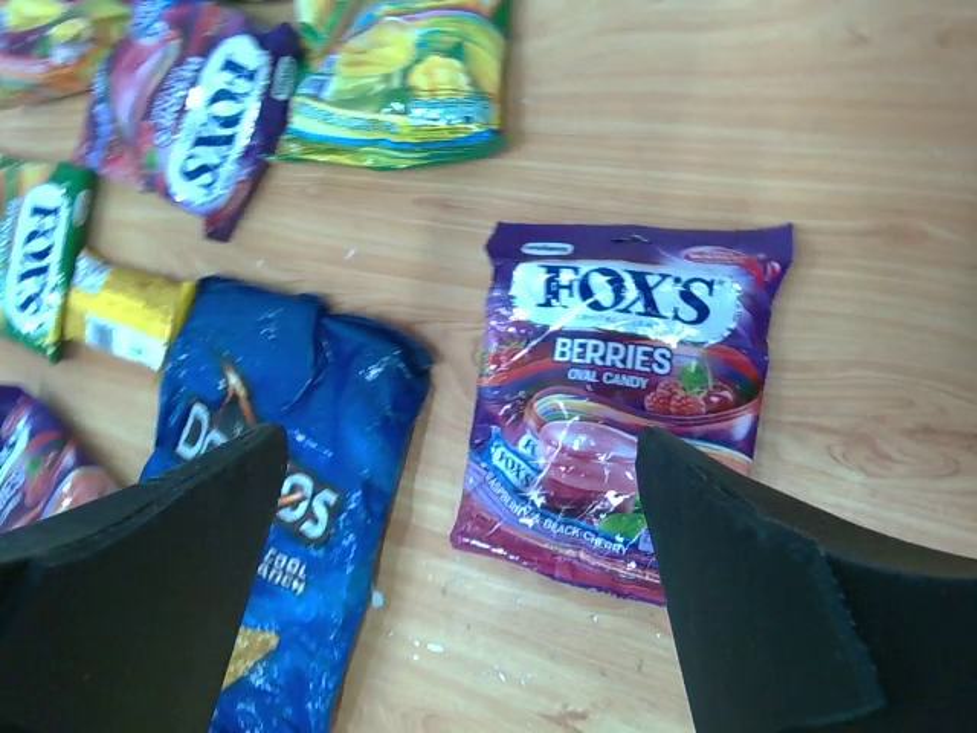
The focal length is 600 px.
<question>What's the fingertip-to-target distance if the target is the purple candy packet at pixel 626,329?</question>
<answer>roughly 13 centimetres</answer>
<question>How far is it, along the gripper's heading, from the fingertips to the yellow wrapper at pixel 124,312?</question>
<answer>roughly 18 centimetres</answer>
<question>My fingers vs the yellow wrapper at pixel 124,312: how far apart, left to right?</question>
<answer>22 centimetres to the left</answer>
